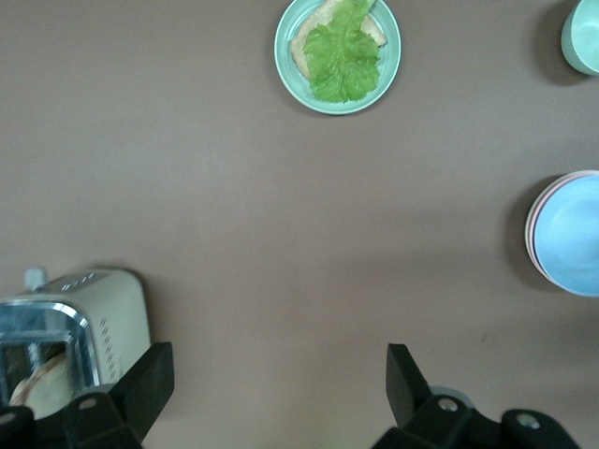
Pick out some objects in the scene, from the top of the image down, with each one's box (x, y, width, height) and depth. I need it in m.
1. mint green plate: [274, 0, 128, 115], 0.585 m
2. bread slice: [290, 0, 97, 79], 0.554 m
3. green lettuce leaf: [303, 0, 77, 103], 0.558 m
4. blue plate: [533, 175, 66, 122], 0.622 m
5. white toaster: [0, 269, 151, 137], 0.488 m
6. bread slice: [9, 353, 66, 66], 0.465 m

